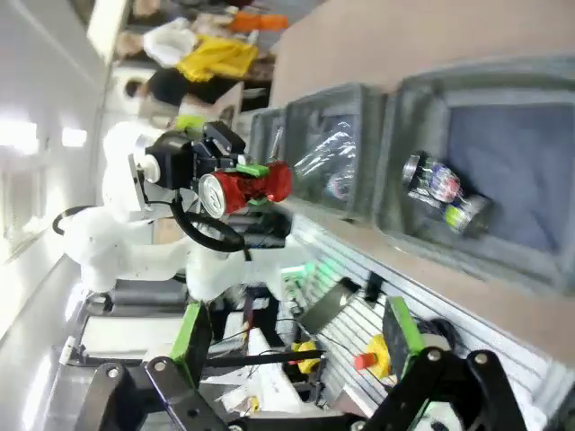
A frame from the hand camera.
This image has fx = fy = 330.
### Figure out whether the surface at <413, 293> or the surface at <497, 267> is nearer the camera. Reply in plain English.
The surface at <497, 267> is closer to the camera.

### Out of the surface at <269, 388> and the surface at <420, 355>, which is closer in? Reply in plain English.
The surface at <420, 355>.

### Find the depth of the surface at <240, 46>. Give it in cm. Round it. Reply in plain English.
Roughly 221 cm.

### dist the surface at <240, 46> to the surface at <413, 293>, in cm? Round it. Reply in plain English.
Around 226 cm, point to point.

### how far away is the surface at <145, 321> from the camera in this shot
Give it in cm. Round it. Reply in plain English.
Roughly 367 cm.

